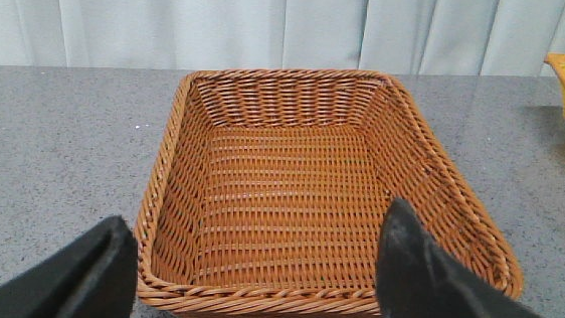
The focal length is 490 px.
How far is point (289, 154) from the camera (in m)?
0.52
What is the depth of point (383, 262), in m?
0.11
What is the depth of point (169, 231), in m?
0.35
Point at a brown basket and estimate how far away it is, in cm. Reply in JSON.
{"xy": [280, 169], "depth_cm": 49.5}
